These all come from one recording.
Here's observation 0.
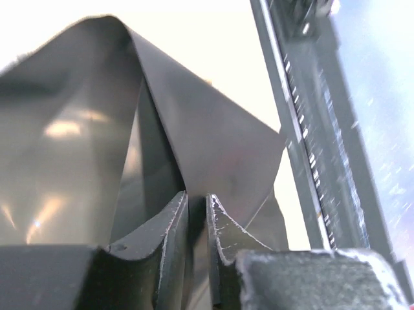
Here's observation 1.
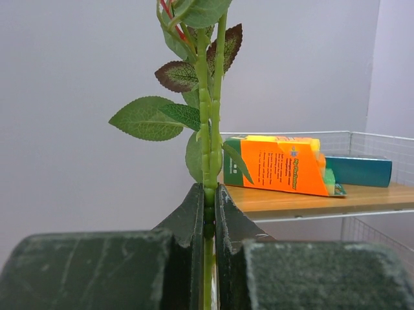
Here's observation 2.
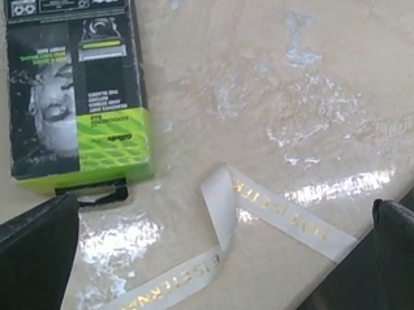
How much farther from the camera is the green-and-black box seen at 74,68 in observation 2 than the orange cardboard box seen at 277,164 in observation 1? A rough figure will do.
6 cm.

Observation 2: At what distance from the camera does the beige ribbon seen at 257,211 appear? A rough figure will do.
42 cm.

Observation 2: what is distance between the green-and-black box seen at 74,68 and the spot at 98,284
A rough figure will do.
17 cm.

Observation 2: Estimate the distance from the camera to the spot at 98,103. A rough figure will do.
39 cm.

